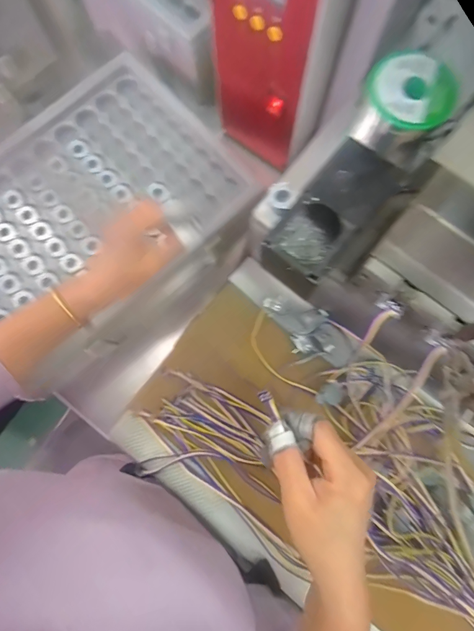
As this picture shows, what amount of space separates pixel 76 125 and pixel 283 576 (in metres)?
0.62

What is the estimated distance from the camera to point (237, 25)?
0.35m

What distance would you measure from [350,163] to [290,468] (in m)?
0.23

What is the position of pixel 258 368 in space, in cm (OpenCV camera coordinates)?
(2.5, 6.2, 42.3)

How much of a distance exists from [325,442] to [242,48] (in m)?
0.39

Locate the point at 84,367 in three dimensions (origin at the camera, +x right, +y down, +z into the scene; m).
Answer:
(-0.195, 0.066, 0.463)

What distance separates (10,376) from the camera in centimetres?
36.4

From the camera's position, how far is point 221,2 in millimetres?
340

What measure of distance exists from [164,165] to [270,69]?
0.598 feet

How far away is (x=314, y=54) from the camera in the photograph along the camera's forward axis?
1.093ft

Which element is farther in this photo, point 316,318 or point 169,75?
point 169,75

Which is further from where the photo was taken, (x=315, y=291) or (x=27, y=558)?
(x=315, y=291)

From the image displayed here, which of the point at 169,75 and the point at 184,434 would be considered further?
the point at 169,75

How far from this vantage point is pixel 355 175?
0.28 meters

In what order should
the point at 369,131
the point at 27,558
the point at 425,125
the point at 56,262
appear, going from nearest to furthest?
the point at 27,558, the point at 425,125, the point at 369,131, the point at 56,262

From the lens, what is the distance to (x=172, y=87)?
529mm

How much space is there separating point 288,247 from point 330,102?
18.8 cm

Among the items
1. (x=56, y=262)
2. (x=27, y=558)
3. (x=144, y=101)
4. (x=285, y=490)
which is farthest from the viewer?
(x=144, y=101)

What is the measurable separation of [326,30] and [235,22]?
0.10 m

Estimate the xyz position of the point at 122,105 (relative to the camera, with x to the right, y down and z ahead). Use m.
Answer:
(-0.158, -0.290, 0.499)

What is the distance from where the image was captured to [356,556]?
9.24 inches

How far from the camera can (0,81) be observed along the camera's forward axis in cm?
53.8

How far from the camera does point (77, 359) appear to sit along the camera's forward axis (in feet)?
1.42
